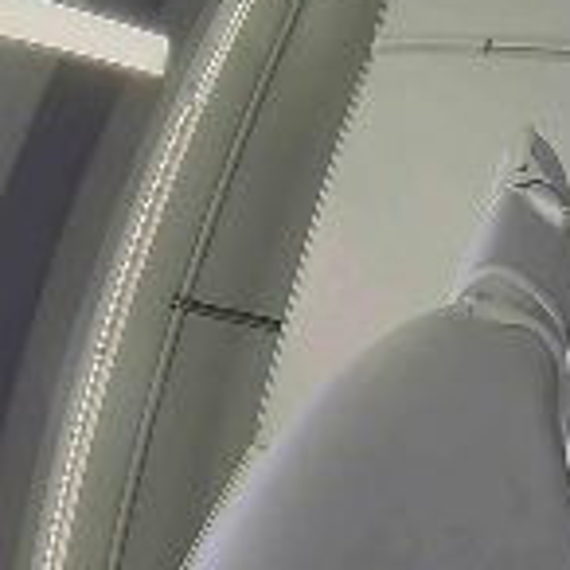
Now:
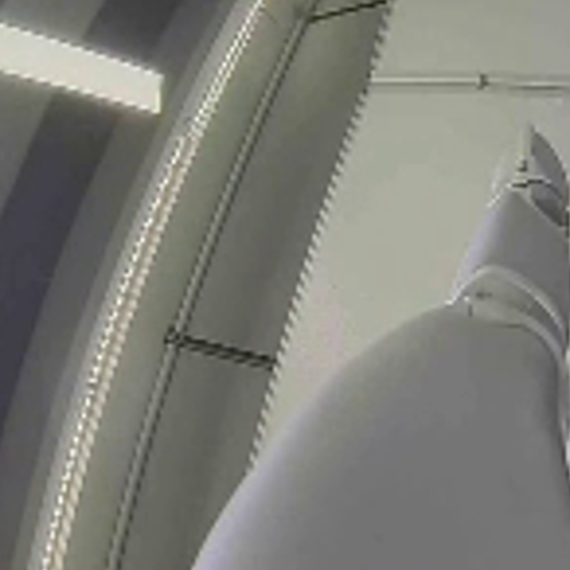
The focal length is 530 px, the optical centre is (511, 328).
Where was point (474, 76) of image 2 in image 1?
[479, 39]
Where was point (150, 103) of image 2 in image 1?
[156, 67]
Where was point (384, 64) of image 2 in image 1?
[387, 29]
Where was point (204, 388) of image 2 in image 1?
[211, 350]
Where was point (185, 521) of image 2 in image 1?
[192, 483]
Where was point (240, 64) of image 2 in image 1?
[244, 29]
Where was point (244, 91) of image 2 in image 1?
[248, 57]
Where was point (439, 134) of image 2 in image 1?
[444, 97]
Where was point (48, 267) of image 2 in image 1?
[54, 234]
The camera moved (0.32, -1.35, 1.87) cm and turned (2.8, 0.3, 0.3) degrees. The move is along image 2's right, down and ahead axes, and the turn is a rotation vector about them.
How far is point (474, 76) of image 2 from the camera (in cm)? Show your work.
Same point in image 1: (479, 39)
Lens distortion: too large to triangulate
Depth ≈ 123.7 cm
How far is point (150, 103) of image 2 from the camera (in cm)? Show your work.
Same point in image 1: (156, 67)
Lens distortion: too large to triangulate
Depth ≈ 125.0 cm
